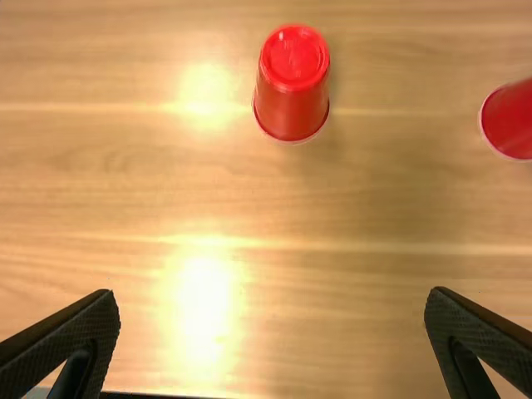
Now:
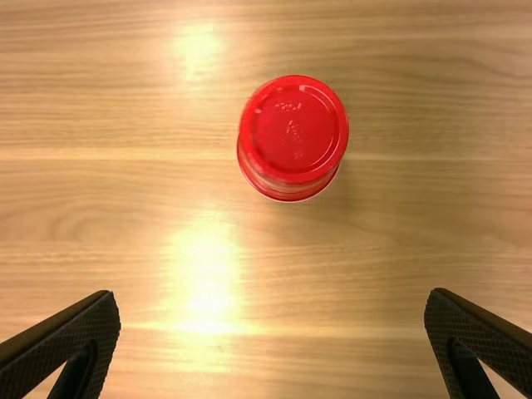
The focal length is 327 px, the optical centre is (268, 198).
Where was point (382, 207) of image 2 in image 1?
[361, 147]
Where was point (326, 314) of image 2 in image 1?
[319, 231]
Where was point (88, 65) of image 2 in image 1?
[147, 45]
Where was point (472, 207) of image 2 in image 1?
[430, 148]
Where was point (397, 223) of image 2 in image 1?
[373, 159]
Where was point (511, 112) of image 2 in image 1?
[453, 80]
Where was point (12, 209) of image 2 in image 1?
[79, 148]
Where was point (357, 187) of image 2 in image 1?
[342, 132]
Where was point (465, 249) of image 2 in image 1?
[427, 180]
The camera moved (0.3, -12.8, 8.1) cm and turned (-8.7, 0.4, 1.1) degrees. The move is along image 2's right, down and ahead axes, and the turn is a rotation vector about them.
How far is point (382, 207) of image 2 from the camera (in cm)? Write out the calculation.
In image 1: (361, 147)
Lens distortion: small
Corrected for the turn = (361, 147) rotated by (8.7, -0.4, -1.1) degrees = (360, 93)
Parallax in y = 93 - 207 = -114 px
Pixels from centre = 93 - 198 = -105 px
Depth = (focal length × move down - pixels from centre × move ahead) / parallax = (327 × (-12.8) - (-105) × 8.1) / (-114) = (-4185.6 - (-850.5)) / (-114) = -3335.1 / (-114) = 29.3 cm
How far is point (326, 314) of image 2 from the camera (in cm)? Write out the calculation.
In image 1: (319, 231)
Lens distortion: small
Corrected for the turn = (319, 231) rotated by (8.7, -0.4, -1.1) degrees = (317, 180)
Parallax in y = 180 - 314 = -134 px
Pixels from centre = 180 - 198 = -18 px
Depth = (focal length × move down - pixels from centre × move ahead) / parallax = (327 × (-12.8) - (-18) × 8.1) / (-134) = (-4185.6 - (-145.8)) / (-134) = -4039.8 / (-134) = 30.1 cm
